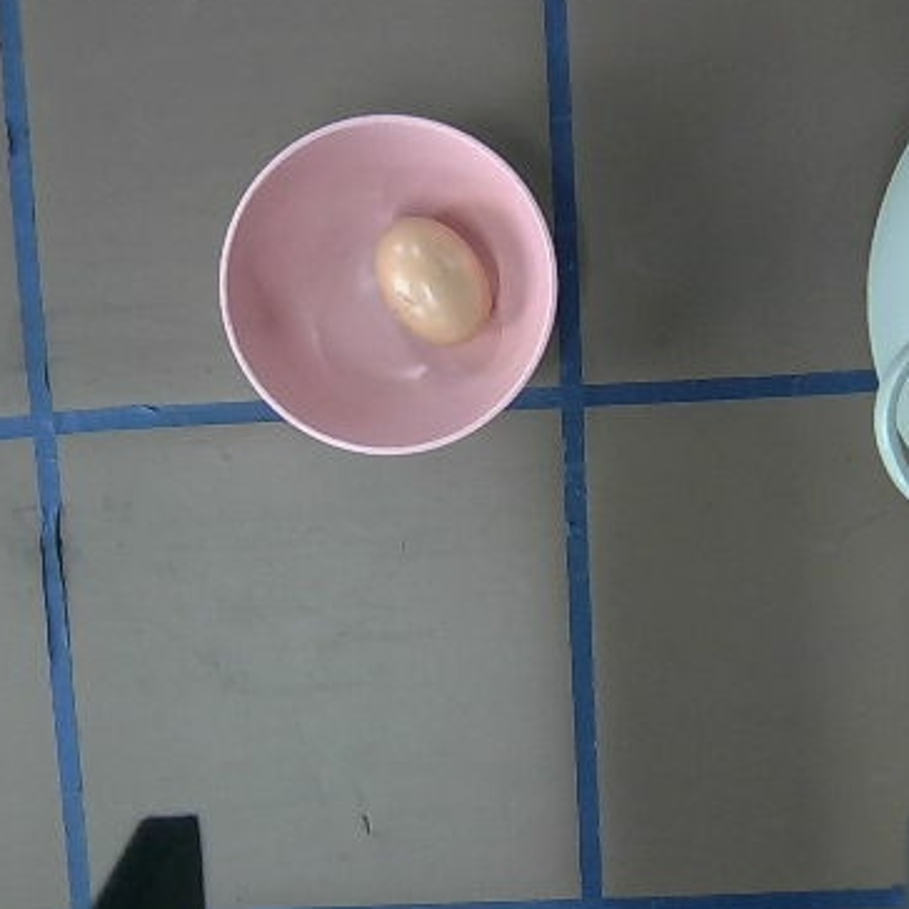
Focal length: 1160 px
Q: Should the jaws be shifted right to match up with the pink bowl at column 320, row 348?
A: no
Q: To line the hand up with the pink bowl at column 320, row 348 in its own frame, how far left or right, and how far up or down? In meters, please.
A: 0.073 m left, then 0.055 m up
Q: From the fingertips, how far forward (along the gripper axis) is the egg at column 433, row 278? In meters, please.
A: 0.326 m
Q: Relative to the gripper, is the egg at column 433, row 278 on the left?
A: yes
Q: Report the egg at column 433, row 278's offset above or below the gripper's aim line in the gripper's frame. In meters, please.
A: 0.084 m up
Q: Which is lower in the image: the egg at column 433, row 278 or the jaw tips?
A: the jaw tips
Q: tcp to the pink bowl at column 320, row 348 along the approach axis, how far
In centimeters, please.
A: 35.3 cm
